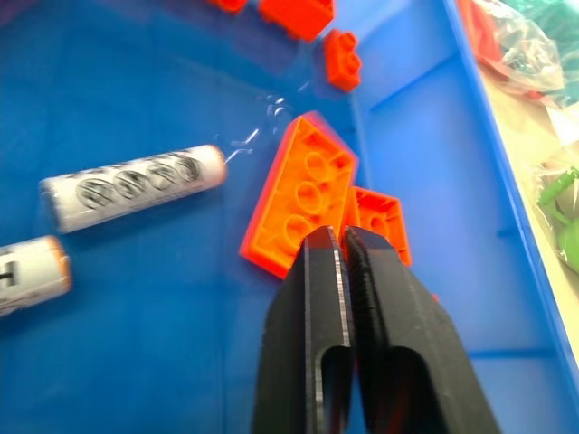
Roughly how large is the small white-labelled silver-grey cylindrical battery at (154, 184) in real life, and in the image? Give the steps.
Real size ≈ 5.6 cm
Opposite edges: (51, 206), (226, 169)
Size in the image = √((226 - 51)² + (206 - 169)²) = 179 px
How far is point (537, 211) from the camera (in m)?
0.299
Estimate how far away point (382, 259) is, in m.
0.076
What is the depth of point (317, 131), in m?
0.150
